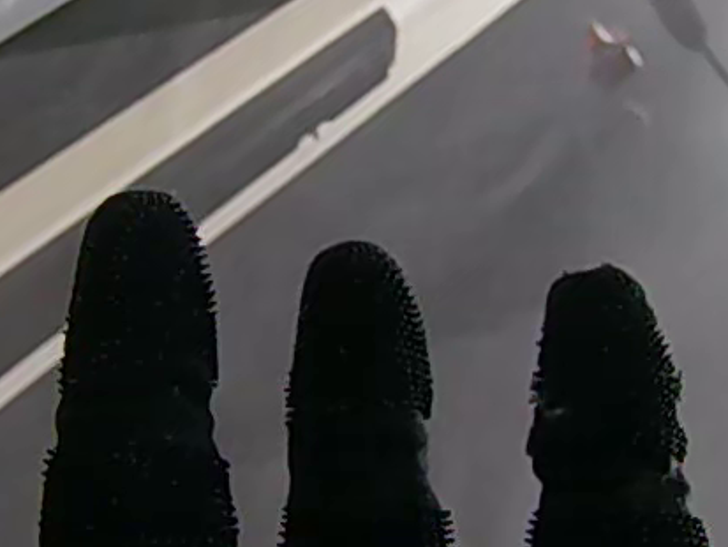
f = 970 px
Input: Determine whether the spot at pixel (506, 87) or the spot at pixel (272, 224) is closer to the camera.
Output: the spot at pixel (272, 224)
Input: Which object, the spot at pixel (464, 82) or the spot at pixel (11, 101), has more distance to the camera?
Output: the spot at pixel (464, 82)
Input: Find the distance between the spot at pixel (270, 152) and the camera. Answer in inches.
Output: approx. 26.3 in
Input: Give the depth of the spot at pixel (291, 203) relative to the camera. Answer in inches.
Output: approx. 26.3 in
Input: From this vantage point, how far off is the spot at pixel (66, 52) in inches?
Output: approx. 24.0 in
Input: Estimate how far the spot at pixel (66, 52) lies from the spot at pixel (270, 152) in the physical scene. Answer in inches.
Output: approx. 5.9 in
Input: Give me the direct distance from the spot at pixel (506, 87) to the spot at pixel (464, 82). Answer in inches.
Output: approx. 1.6 in
